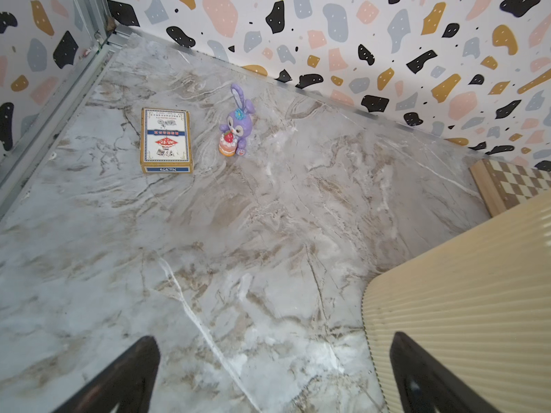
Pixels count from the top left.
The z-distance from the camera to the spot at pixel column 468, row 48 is 39.8 centimeters.
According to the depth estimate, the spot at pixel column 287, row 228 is 31.6 centimeters from the camera.
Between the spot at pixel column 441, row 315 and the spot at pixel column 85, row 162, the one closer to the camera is the spot at pixel column 441, row 315.
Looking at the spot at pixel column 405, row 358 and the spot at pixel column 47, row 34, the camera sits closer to the spot at pixel column 405, row 358.
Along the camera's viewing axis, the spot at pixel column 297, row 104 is 43.6 centimeters out.
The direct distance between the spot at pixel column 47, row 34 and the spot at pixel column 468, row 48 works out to 64.9 centimeters.
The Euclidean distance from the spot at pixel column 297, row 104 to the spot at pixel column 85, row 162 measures 33.5 centimeters.
